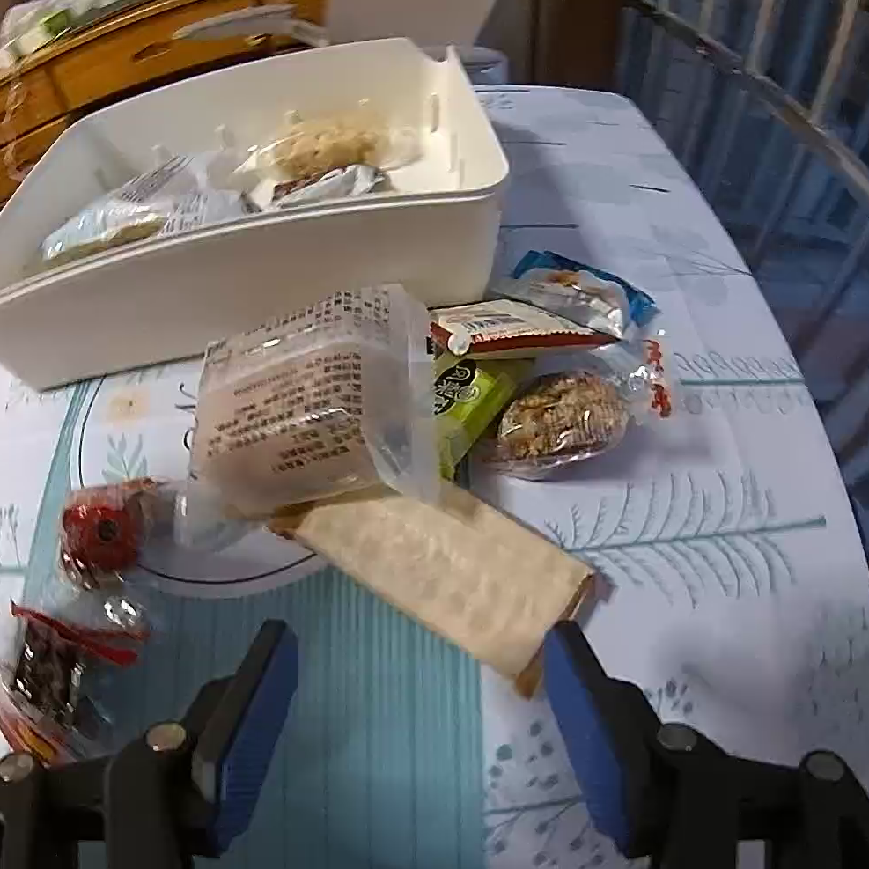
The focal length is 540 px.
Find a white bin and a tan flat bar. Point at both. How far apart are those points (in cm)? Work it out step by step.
White bin: pixel (242, 290), depth ≈ 23.2 cm
Tan flat bar: pixel (445, 572), depth ≈ 20.1 cm
Offset in the image plane ≈ 15.5 cm
Depth offset = 23.2 − 20.1 = 3.1 cm
Total distance = √(offset in the image plane² + depth offset²) = √(15.5² + 3.1²) = 15.8 cm
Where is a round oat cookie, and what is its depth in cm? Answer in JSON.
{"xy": [559, 418], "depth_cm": 21.0}
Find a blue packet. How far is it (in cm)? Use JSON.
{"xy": [581, 290], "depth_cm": 24.4}
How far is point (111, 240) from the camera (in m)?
0.263
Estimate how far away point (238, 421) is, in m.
0.200
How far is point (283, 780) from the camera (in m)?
0.184
